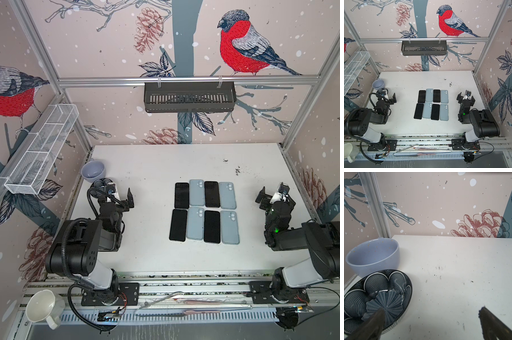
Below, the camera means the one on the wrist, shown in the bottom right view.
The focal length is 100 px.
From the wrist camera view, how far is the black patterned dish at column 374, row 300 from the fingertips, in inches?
6.2 in
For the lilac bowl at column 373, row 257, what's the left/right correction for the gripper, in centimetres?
left 16.8 cm
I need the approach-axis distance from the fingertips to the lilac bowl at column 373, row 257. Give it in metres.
0.195 m
